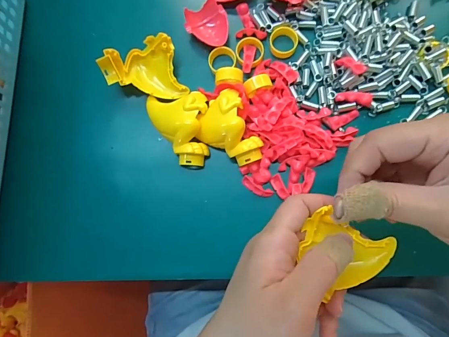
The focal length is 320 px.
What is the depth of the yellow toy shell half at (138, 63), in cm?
29.5
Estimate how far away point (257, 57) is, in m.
0.298
